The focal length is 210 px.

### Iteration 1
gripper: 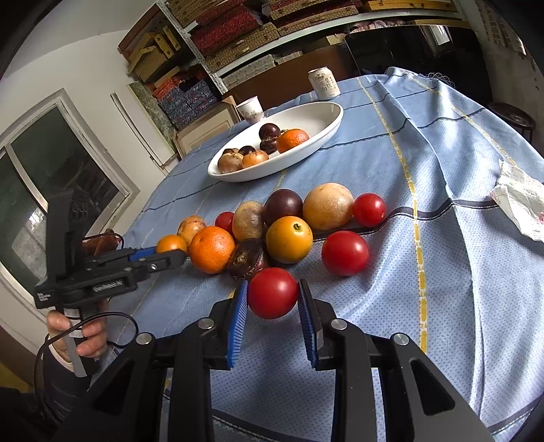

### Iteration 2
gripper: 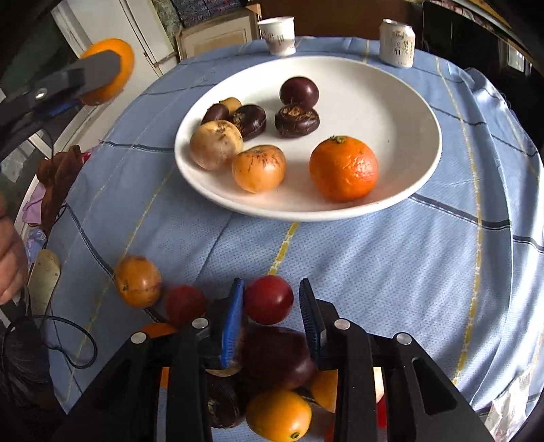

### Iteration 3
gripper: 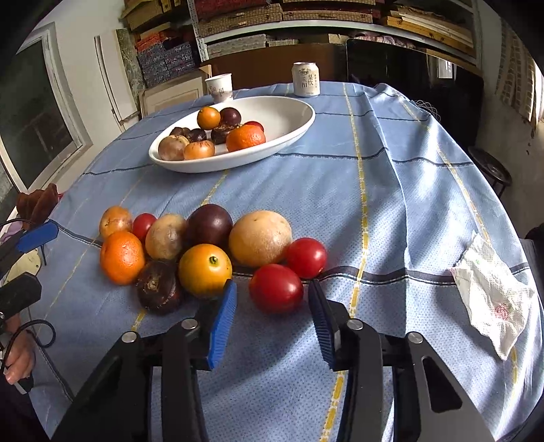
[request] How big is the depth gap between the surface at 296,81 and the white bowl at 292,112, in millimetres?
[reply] approx. 95 mm
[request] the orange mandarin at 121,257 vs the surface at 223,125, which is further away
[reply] the surface at 223,125
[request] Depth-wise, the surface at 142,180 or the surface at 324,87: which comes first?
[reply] the surface at 142,180
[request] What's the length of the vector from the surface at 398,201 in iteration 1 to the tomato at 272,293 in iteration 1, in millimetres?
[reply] approx. 124 mm
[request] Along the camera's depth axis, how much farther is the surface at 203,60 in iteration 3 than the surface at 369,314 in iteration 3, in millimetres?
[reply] approx. 881 mm
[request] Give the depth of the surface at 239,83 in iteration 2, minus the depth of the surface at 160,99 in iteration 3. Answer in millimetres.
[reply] -935 mm
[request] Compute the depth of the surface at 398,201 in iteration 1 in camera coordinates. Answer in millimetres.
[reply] approx. 148 mm
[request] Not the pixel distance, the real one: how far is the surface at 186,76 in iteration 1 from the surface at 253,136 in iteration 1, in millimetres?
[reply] approx. 1678 mm
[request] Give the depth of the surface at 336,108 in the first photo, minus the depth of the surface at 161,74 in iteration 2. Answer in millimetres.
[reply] -701 mm
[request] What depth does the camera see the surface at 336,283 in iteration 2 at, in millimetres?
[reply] approx. 131 mm
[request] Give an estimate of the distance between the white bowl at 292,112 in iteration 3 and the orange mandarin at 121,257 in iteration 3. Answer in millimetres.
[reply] approx. 321 mm
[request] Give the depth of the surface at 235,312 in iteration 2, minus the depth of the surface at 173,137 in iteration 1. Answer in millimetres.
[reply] -1438 mm
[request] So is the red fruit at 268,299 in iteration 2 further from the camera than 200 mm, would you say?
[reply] no
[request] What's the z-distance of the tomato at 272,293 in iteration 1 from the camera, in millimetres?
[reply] approx. 113 mm
